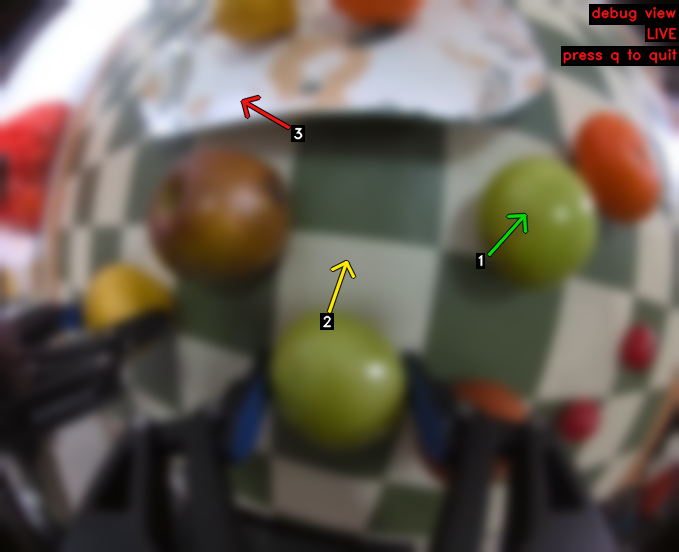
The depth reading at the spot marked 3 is 0.12 metres.
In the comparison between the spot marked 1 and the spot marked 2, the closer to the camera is the spot marked 1.
